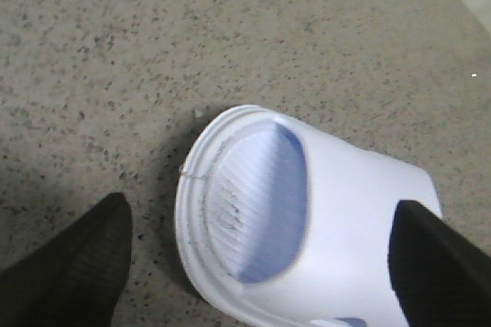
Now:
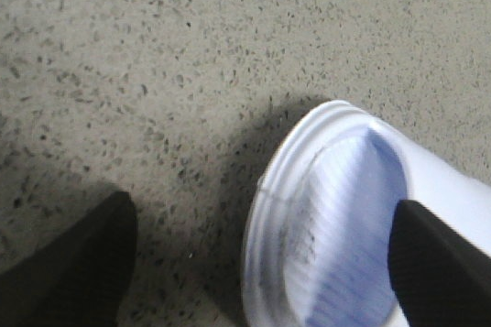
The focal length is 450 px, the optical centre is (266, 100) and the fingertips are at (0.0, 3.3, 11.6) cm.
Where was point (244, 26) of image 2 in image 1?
[161, 58]
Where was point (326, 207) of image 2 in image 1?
[248, 187]
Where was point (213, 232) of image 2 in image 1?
[156, 218]
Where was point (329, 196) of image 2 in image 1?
[249, 179]
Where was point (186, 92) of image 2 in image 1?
[117, 113]
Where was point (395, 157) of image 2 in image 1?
[298, 141]
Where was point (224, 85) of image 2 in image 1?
[150, 105]
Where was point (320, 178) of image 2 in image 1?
[237, 164]
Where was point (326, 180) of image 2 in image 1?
[244, 166]
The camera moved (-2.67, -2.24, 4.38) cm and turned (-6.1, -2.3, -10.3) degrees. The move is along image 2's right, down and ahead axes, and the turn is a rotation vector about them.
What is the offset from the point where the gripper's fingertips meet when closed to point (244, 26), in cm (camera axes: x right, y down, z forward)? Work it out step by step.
In image 1: (161, 58)
Lens distortion: small
Corrected for the turn = (161, 58) rotated by (6.1, 2.3, 10.3) degrees = (192, -7)
Shift in x = 192 - 244 = -52 px
Pixels from centre = 192 - 266 = -74 px
Depth = (focal length * move right - pixels from centre * move ahead) / shift = (450 * (-2.67) - (-74) * 4.38) / (-52) = (-1201.5 - (-324.12)) / (-52) = -877.38 / (-52) = 16.9 cm
Right of the camera = (x - centre x) * depth / focal length = (244 - 266) * 16.9 / 450 = -0.8 cm
Down from the camera = (y - centre y) * depth / focal length = (26 - 100) * 16.9 / 450 = -2.8 cm
From the fingertips = (right, down, depth) - fingertips = (-0.8, -2.8, 16.9) - (0.0, 3.3, 11.6) = (-0.8, -6.1, 5.3) cm
Between the fingers? no
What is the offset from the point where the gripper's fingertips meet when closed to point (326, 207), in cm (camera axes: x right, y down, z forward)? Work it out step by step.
In image 1: (248, 187)
Lens distortion: small
Corrected for the turn = (248, 187) rotated by (6.1, 2.3, 10.3) degrees = (255, 135)
Shift in y = 135 - 207 = -72 px
Pixels from centre = 135 - 100 = 35 px
Depth = (focal length * move down - pixels from centre * move ahead) / shift = (450 * (-2.24) - 35 * 4.38) / (-72) = (-1008 - 153.3) / (-72) = -1161.3 / (-72) = 16.1 cm
Right of the camera = (x - centre x) * depth / focal length = (326 - 266) * 16.1 / 450 = 2.1 cm
Down from the camera = (y - centre y) * depth / focal length = (207 - 100) * 16.1 / 450 = 3.8 cm
From the fingertips = (right, down, depth) - fingertips = (2.1, 3.8, 16.1) - (0.0, 3.3, 11.6) = (2.1, 0.5, 4.5) cm
Between the fingers? no
